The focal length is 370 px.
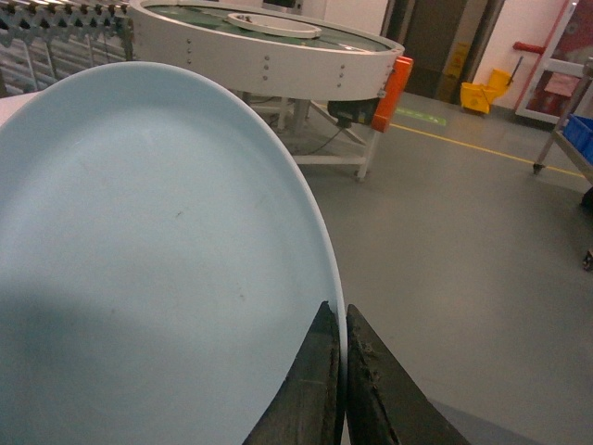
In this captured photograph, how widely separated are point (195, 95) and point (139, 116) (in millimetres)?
29

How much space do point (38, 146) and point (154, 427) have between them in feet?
0.370

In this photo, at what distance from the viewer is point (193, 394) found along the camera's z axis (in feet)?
0.390

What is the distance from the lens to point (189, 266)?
12.8cm

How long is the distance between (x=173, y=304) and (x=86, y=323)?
40 millimetres

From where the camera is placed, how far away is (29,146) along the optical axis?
0.141 metres

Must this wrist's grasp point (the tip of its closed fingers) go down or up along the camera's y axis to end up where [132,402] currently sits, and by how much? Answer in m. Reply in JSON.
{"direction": "down", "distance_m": 0.036}

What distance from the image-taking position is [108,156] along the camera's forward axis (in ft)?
0.468

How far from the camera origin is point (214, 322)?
0.121m

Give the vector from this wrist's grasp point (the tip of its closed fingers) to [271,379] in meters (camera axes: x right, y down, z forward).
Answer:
(-0.017, 0.018, 0.000)

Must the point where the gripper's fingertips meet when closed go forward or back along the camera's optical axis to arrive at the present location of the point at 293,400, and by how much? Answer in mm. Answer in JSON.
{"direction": "back", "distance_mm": 35}

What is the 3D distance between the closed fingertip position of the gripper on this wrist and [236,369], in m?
0.033

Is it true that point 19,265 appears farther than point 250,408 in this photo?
Yes

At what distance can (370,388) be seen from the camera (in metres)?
0.070

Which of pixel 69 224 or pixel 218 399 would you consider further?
pixel 69 224

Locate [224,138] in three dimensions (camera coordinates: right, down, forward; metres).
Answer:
(-0.026, -0.031, 0.126)

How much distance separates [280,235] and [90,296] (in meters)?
0.081

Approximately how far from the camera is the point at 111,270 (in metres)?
0.139

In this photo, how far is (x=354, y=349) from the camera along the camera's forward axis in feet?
0.262

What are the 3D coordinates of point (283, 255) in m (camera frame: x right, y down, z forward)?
(-0.005, 0.007, 0.106)

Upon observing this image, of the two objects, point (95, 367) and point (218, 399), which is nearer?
point (218, 399)

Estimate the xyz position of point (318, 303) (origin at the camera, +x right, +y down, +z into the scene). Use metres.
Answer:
(0.005, 0.022, 0.114)

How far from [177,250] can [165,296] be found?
1.6cm

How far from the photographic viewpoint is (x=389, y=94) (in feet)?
6.579
